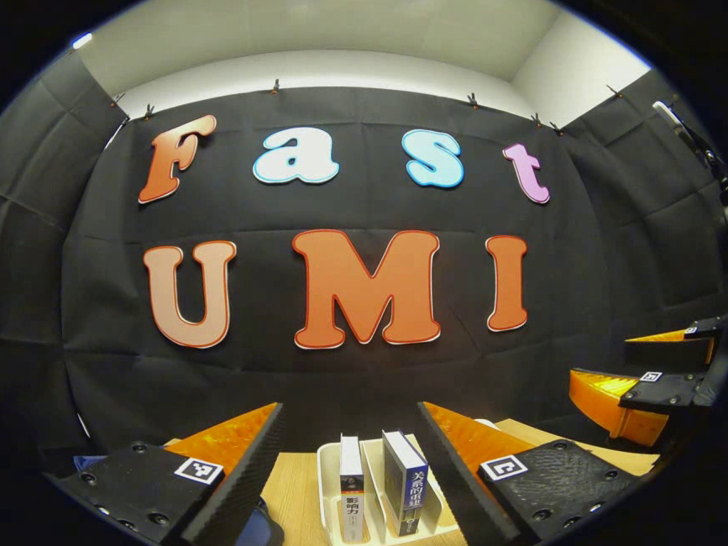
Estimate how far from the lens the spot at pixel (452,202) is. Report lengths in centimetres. roughly 73.5cm
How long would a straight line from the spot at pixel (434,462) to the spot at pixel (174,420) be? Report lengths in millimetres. roughly 873mm
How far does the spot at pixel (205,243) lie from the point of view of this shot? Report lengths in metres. roughly 0.624m
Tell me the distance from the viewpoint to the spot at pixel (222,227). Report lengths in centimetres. roughly 63.6cm
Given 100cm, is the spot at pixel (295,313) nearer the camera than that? yes
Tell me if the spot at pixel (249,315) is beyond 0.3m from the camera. yes
